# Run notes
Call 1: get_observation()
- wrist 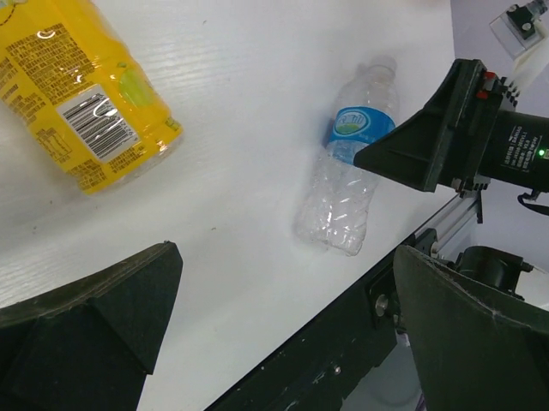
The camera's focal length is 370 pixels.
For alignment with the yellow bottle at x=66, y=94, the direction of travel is left.
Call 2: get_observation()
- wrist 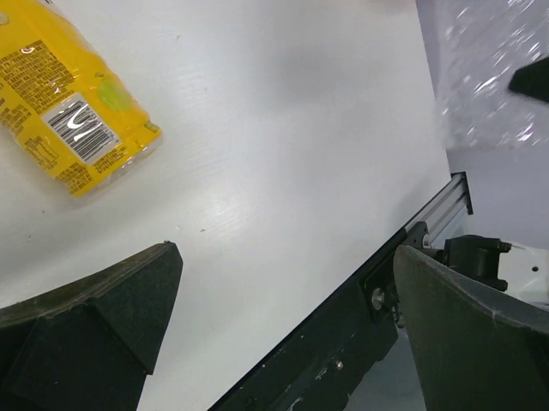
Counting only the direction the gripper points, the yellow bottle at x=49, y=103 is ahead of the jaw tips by three inches.
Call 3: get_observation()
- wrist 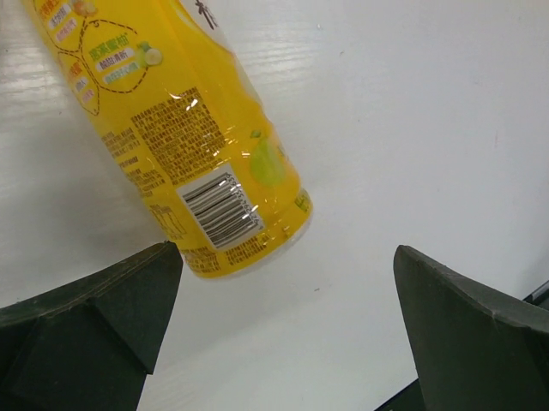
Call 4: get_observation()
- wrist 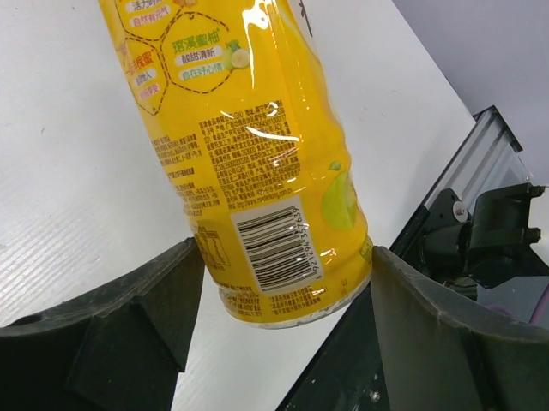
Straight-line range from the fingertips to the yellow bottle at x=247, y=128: two inches.
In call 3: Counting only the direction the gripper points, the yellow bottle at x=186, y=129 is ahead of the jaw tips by one inch.
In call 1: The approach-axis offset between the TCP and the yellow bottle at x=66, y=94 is three inches.
